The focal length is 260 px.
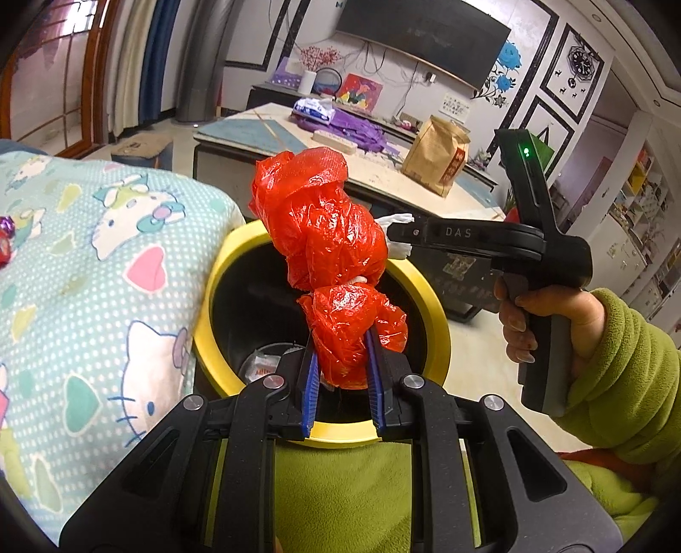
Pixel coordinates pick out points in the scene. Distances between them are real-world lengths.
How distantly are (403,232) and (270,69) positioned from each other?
2334mm

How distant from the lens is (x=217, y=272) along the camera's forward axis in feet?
0.768

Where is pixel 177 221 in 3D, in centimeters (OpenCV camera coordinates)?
(-12.7, -3.8, 17.4)

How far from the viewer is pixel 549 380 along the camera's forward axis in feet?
0.430

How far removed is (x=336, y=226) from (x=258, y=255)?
21.1 centimetres

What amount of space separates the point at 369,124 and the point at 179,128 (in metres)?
1.605

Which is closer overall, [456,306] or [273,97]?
[456,306]

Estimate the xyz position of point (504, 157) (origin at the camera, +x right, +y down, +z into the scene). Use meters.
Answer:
(0.115, -0.080, 0.145)

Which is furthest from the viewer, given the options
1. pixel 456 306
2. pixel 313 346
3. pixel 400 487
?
pixel 456 306

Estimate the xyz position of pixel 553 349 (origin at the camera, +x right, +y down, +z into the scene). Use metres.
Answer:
(0.151, 0.056, 0.133)

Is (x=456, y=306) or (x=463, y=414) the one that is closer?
(x=463, y=414)

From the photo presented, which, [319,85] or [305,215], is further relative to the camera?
[319,85]

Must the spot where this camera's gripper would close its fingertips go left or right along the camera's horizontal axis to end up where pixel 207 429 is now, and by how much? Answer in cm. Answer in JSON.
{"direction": "left", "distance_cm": 3.9}

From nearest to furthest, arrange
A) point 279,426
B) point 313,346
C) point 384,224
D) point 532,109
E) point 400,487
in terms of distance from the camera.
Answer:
point 279,426, point 313,346, point 400,487, point 384,224, point 532,109

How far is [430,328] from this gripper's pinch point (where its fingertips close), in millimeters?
178

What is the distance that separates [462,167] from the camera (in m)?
0.759

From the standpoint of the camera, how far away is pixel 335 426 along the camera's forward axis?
16.7cm

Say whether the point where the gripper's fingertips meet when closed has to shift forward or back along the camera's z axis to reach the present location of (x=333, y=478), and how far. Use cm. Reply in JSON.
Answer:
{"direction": "forward", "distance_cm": 2.7}

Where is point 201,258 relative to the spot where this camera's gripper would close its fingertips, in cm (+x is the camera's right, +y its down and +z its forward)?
(-10.2, -4.4, 4.3)

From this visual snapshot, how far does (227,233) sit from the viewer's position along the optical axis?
0.237 meters

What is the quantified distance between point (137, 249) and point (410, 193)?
753 mm

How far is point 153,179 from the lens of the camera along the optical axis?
0.670 feet

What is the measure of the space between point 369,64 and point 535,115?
1.498 meters

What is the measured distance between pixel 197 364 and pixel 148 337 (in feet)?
0.211

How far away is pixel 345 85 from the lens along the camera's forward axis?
5.595 ft

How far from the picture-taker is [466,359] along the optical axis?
91.9 cm

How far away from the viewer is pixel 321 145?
822 mm
